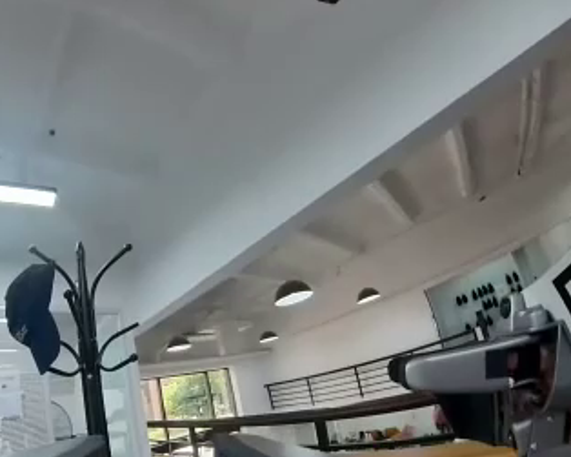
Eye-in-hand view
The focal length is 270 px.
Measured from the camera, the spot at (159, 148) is 8.8 ft away.
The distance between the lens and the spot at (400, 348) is 19.5 ft.
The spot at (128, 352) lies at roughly 7.8 ft from the camera.
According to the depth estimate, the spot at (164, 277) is 8.3 ft from the camera.
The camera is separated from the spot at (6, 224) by 6.2 ft.
